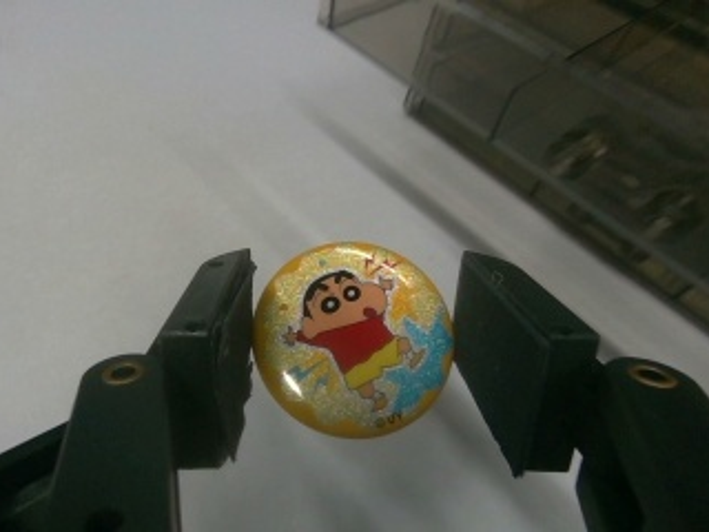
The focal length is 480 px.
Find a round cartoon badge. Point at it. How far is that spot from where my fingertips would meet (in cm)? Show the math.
Where the fingertips would meet: at (345, 293), depth ≈ 11.2 cm
Round cartoon badge: at (351, 335), depth ≈ 8.6 cm
Forward = object depth - fingertip depth = 8.6 - 11.2 = -2.6 cm
Right of the fingertips ≈ -0.1 cm
Down from the fingertips ≈ 0.6 cm
Total distance = √(forward² + right² + down²) = √((-2.6)² + (-0.1)² + 0.6²) = 2.7 cm
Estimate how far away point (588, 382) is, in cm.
6.9
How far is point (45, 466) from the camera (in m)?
0.064
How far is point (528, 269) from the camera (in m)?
0.200
